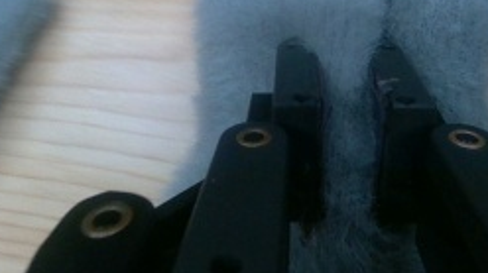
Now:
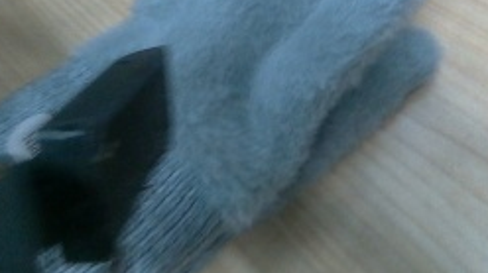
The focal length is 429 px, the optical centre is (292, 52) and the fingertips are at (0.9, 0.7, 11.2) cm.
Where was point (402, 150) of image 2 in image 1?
[47, 92]
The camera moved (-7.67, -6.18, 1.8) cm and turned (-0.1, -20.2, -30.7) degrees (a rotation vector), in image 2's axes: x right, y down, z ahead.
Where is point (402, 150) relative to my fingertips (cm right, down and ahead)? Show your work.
Same point in image 1: (47, 92)
Lens distortion: small
Corrected for the turn = (47, 92) rotated by (0.1, 20.2, 30.7) degrees = (226, 8)
Parallax in x = 226 - 402 = -176 px
Pixels from centre = 226 - 292 = -66 px
Depth = (focal length * move right - pixels from centre * move ahead) / parallax = (429 * (-7.67) - (-66) * 1.8) / (-176) = (-3290.43 - (-118.8)) / (-176) = -3171.63 / (-176) = 18.0 cm
Right of the camera = (x - centre x) * depth / focal length = (402 - 292) * 18.0 / 429 = 4.6 cm
Down from the camera = (y - centre y) * depth / focal length = (150 - 52) * 18.0 / 429 = 4.1 cm
From the fingertips = (right, down, depth) - fingertips = (4.6, 4.1, 18.0) - (0.9, 0.7, 11.2) = (3.7, 3.4, 6.8) cm
Between the fingers? no
